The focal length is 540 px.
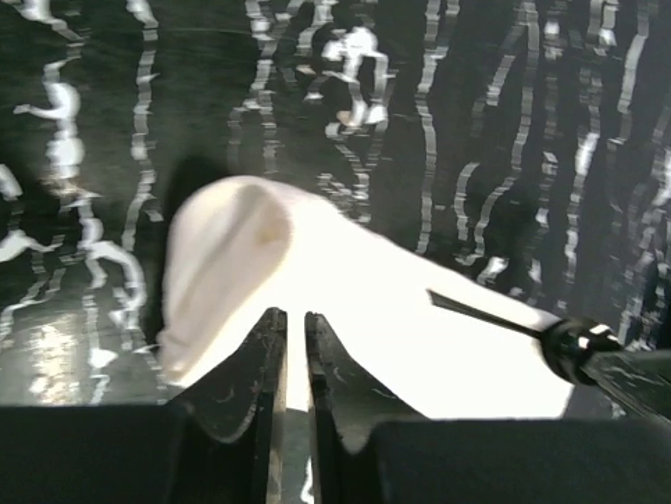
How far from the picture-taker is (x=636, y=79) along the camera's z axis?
36.3 centimetres

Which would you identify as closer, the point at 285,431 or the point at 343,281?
the point at 343,281

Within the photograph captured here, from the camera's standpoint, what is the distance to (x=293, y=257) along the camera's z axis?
0.570ft

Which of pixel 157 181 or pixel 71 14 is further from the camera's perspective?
pixel 157 181

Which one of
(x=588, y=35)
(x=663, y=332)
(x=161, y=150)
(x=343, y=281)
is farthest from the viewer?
(x=663, y=332)

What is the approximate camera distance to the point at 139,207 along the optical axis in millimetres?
182

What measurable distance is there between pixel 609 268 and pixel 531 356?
0.427 feet

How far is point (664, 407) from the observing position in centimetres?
30.1

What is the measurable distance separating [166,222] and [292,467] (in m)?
0.133

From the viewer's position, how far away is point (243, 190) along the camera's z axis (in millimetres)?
182

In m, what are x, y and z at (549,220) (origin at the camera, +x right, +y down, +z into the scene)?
(0.129, -0.019, 0.335)

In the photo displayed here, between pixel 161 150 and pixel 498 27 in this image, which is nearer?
pixel 161 150

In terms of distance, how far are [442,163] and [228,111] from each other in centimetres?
11.7

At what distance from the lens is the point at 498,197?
0.985 feet

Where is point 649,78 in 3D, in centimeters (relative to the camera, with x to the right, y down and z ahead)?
(21.0, -11.7, 37.2)

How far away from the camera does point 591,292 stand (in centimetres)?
38.6

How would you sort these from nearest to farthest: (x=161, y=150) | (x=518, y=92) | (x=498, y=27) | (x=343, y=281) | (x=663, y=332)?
(x=161, y=150)
(x=343, y=281)
(x=498, y=27)
(x=518, y=92)
(x=663, y=332)

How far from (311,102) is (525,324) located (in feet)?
0.574

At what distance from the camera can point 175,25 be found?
176 millimetres

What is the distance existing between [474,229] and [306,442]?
0.459 feet

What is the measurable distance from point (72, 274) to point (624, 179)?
0.357 m

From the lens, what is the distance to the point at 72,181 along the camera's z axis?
16.7 centimetres

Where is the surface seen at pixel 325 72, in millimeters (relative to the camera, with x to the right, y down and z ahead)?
(-4, -71, 216)
